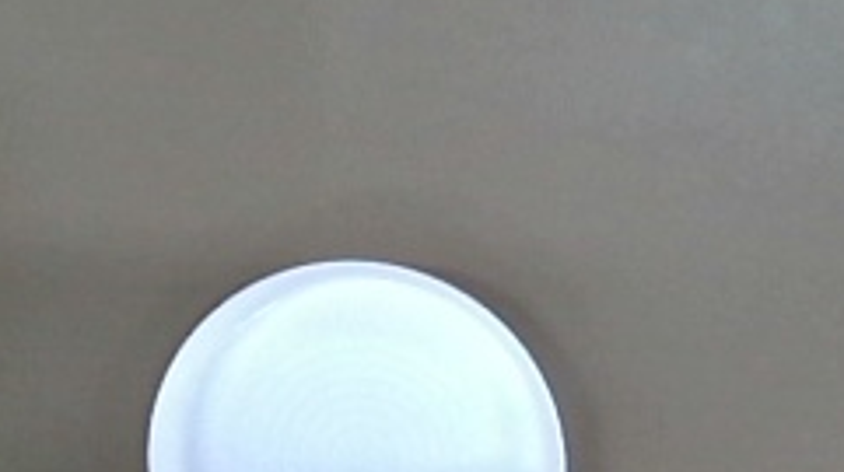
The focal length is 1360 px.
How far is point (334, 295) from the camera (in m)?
0.592
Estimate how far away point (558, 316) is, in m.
0.599
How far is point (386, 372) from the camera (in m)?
0.601
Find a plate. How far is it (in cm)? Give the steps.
Pixel: (351, 421)
Edge pixels: (148, 463), (565, 463)
Apparent size = 565 - 148 = 417 px
Actual size ~ 18.4 cm
Distance from the camera = focal length * actual size / apparent size = 1360 * 18.4 / 417 = 60.0 cm
